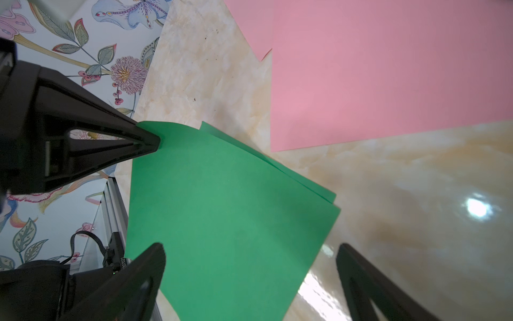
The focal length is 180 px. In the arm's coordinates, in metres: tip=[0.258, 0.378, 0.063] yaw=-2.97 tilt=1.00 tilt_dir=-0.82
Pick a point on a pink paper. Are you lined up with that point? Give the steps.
Pink paper: at (382, 68)
Going straight down, the gripper lands at: (293, 246)
Gap right in the picture ~ 0.072 m
Gap up in the picture ~ 0.103 m
Picture right, in the arm's axes = (cos(yaw), sin(yaw)) = (cos(-2.97), sin(-2.97)) = (-0.985, -0.171)
Picture up, in the arm's axes = (-sin(yaw), cos(yaw)) = (0.171, -0.985)
Move = gap right * picture right + gap up * picture up = 0.072 * (-0.985, -0.171) + 0.103 * (0.171, -0.985) = (-0.053, -0.114) m
Target = tip + move = (0.258, 0.378) + (-0.053, -0.114) = (0.205, 0.264) m
Distance to move = sqrt((-0.053)**2 + (-0.114)**2) = 0.126 m
Lined up (within 0.02 m)? 0.126 >= 0.02, so no
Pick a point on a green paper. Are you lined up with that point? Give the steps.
Green paper: at (241, 225)
Going straight down, the gripper lands at: (293, 246)
Gap right in the picture ~ -0.049 m
Gap up in the picture ~ 0.011 m
Picture right, in the arm's axes = (cos(yaw), sin(yaw)) = (cos(-2.97), sin(-2.97)) = (-0.985, -0.171)
Picture up, in the arm's axes = (-sin(yaw), cos(yaw)) = (0.171, -0.985)
Move = gap right * picture right + gap up * picture up = -0.049 * (-0.985, -0.171) + 0.011 * (0.171, -0.985) = (0.050, -0.002) m
Target = tip + move = (0.258, 0.378) + (0.050, -0.002) = (0.308, 0.376) m
Distance to move = sqrt(0.050**2 + (-0.002)**2) = 0.050 m
Lined up (within 0.02 m)? 0.050 >= 0.02, so no
